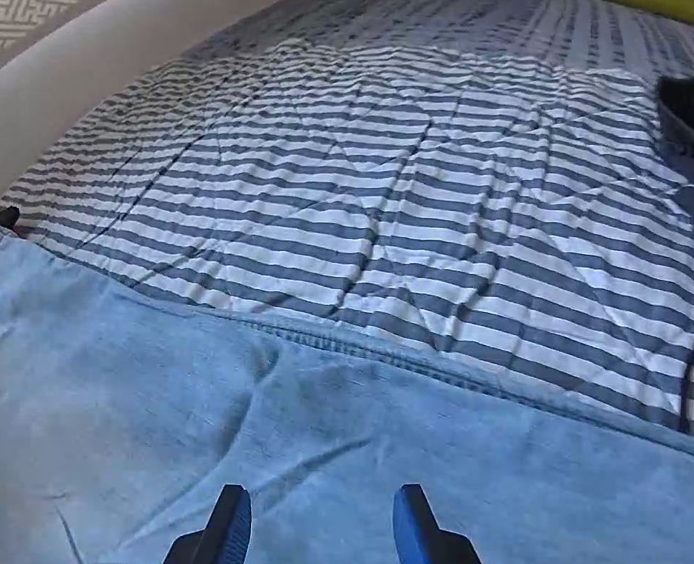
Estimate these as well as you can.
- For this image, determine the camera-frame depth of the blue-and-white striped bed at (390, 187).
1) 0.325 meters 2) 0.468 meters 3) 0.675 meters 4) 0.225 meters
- 1
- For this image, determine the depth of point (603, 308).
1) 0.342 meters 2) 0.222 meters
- 2
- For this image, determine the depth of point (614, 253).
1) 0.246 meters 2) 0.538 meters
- 1
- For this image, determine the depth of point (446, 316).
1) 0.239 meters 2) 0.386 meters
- 1
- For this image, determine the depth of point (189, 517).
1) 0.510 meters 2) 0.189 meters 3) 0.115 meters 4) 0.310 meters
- 2
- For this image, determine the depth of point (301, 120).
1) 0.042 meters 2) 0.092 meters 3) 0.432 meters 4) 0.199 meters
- 3
